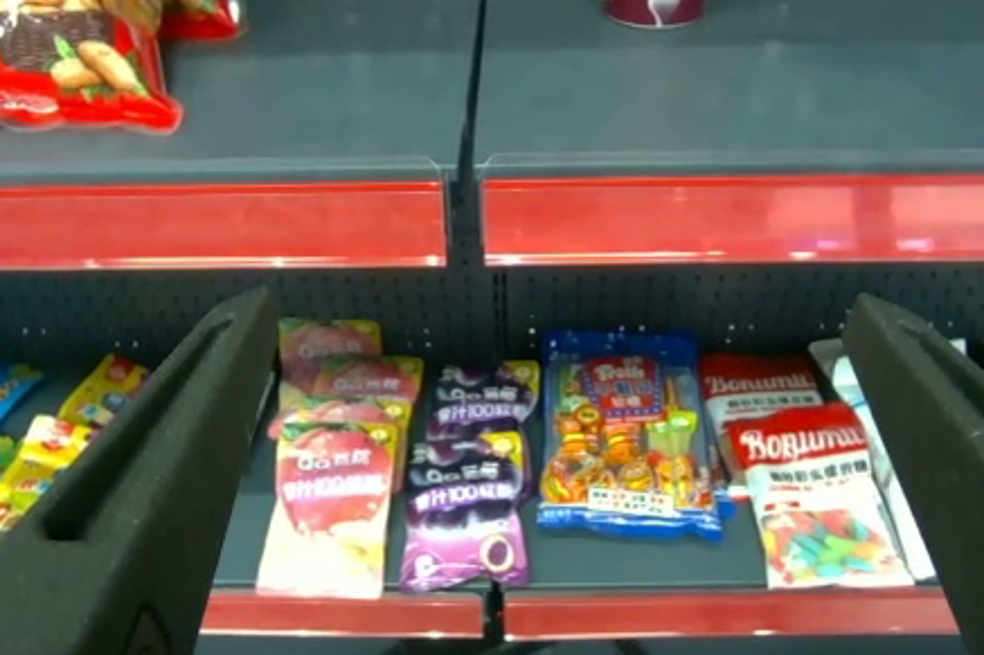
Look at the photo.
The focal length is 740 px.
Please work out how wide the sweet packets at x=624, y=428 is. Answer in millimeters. Approx. 157 millimeters
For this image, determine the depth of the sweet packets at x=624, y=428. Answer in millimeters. Approx. 707 millimeters
